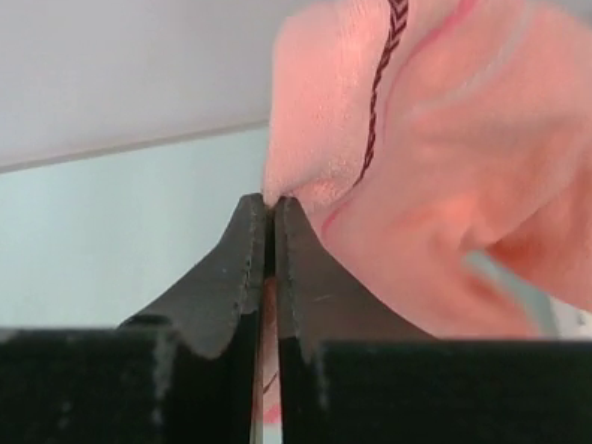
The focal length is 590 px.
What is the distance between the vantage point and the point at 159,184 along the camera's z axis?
0.72 m

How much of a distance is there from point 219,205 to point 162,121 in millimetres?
130

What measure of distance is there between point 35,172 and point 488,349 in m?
0.81

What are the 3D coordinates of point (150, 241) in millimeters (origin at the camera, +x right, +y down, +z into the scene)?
(-172, 19, 695)

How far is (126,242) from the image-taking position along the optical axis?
27.62 inches

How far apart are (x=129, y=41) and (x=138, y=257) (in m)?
0.28

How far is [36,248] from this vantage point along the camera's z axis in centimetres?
72.5

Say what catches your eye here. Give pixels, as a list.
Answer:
- pink towel (473,154)

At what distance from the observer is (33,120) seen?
0.59 meters

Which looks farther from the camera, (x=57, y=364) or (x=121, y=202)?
(x=121, y=202)

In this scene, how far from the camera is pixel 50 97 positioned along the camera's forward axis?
1.843 ft

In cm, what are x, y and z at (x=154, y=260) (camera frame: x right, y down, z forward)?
(-16.3, 4.2, 68.3)

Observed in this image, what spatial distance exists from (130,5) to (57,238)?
365mm

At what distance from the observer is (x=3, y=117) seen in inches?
22.94

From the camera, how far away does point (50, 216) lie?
29.21 inches

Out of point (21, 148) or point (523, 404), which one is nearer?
point (523, 404)

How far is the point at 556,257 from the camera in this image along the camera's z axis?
19.1 cm

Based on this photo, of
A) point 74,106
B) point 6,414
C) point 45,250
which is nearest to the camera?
point 6,414
